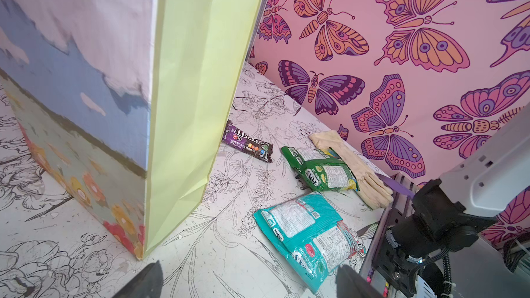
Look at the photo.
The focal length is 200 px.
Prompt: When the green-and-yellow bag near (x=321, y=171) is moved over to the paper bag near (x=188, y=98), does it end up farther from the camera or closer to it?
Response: Closer

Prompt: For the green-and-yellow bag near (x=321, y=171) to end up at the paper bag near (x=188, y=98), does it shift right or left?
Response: Left

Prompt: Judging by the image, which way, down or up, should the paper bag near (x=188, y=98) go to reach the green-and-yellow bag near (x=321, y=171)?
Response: Down

